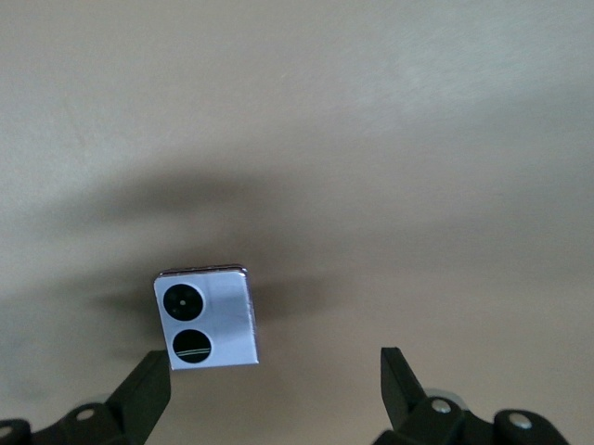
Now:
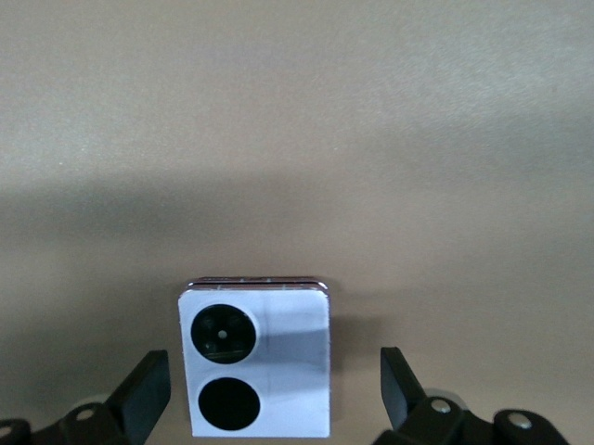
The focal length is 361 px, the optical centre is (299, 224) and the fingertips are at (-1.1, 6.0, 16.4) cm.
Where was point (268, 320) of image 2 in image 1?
[209, 292]
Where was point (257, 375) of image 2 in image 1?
[207, 326]
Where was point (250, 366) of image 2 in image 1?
[202, 321]
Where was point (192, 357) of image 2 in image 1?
[166, 318]
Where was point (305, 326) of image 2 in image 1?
[232, 294]
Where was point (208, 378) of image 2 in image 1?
[177, 331]
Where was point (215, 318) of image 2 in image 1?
[177, 293]
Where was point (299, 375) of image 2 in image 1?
[233, 325]
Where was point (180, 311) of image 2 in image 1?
[155, 290]
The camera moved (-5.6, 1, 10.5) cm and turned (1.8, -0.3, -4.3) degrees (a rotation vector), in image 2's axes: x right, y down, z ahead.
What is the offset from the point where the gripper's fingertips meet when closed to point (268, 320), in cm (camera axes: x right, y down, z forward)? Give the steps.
In image 1: (209, 292)
Lens distortion: small
Without the rotation = (209, 292) rotated by (-1.8, 0.3, 4.3) degrees = (205, 297)
Disparity in x = 205 - 268 = -63 px
Pixels from centre = 205 - 299 = -94 px
Depth = (focal length * move right - pixels from centre * move ahead) / disparity = (361 * (-5.6) - (-94) * 10.5) / (-63) = (-2021.6 - (-987)) / (-63) = -1034.6 / (-63) = 16.4 cm
Right of the camera = (x - centre x) * depth / focal length = (268 - 299) * 16.4 / 361 = -1.4 cm
Down from the camera = (y - centre y) * depth / focal length = (320 - 224) * 16.4 / 361 = 4.4 cm
From the fingertips = (right, down, depth) - fingertips = (-1.4, 4.4, 16.4) - (-1.1, 6.0, 16.4) = (-0.3, -1.6, 0.0) cm
Between the fingers? maybe
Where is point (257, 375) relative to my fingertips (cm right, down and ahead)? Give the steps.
In image 1: (207, 326)
Lens distortion: small
Without the rotation = (207, 326) rotated by (-1.8, 0.3, 4.3) degrees = (200, 331)
Disparity in x = 200 - 257 = -57 px
Pixels from centre = 200 - 299 = -99 px
Depth = (focal length * move right - pixels from centre * move ahead) / disparity = (361 * (-5.6) - (-99) * 10.5) / (-57) = (-2021.6 - (-1039.5)) / (-57) = -982.1 / (-57) = 17.2 cm
Right of the camera = (x - centre x) * depth / focal length = (257 - 299) * 17.2 / 361 = -2.0 cm
Down from the camera = (y - centre y) * depth / focal length = (375 - 224) * 17.2 / 361 = 7.2 cm
From the fingertips = (right, down, depth) - fingertips = (-2.0, 7.2, 17.2) - (-1.1, 6.0, 16.4) = (-0.9, 1.2, 0.8) cm
Between the fingers? maybe
